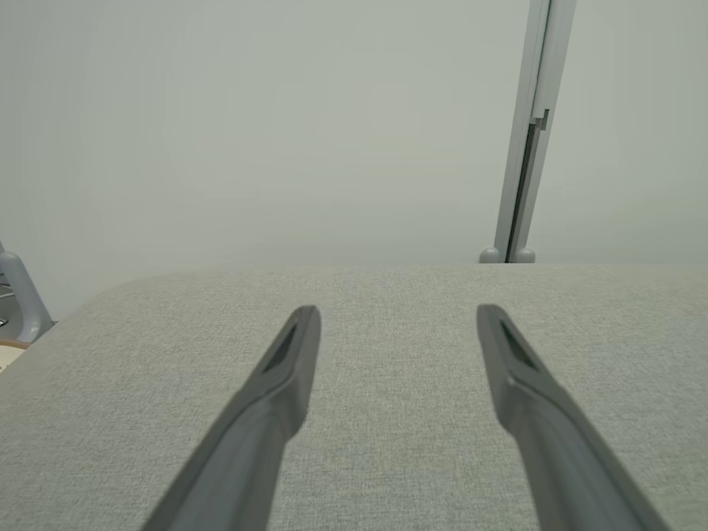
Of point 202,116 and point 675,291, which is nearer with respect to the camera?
point 675,291

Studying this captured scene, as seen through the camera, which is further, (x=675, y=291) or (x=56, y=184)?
(x=56, y=184)

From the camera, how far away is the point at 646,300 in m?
0.354

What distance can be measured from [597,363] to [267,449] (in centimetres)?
29.4

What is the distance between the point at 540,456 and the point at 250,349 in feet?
0.959

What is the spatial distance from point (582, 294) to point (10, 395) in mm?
506

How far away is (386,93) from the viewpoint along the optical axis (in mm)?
678

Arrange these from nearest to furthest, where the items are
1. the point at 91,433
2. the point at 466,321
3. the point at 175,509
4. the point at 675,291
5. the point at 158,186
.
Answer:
1. the point at 175,509
2. the point at 91,433
3. the point at 466,321
4. the point at 675,291
5. the point at 158,186

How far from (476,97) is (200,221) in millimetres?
566

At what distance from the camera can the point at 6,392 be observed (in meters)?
0.327

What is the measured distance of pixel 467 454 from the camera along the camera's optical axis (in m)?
0.222

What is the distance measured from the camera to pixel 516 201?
752 millimetres

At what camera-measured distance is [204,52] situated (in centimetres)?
67.8

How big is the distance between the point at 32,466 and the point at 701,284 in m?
0.610

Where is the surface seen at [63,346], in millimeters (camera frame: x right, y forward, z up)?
(-258, 378, -73)

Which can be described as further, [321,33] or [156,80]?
[156,80]

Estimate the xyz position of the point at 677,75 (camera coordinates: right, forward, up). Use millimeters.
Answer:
(556, 607, 332)

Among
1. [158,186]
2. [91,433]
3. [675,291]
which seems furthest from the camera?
[158,186]

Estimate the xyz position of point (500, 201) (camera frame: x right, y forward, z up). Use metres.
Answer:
(0.288, 0.744, 0.127)

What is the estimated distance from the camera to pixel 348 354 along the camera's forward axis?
313mm

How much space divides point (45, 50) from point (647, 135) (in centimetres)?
103.8

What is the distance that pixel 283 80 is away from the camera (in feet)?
2.252

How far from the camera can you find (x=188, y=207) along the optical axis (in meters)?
0.802
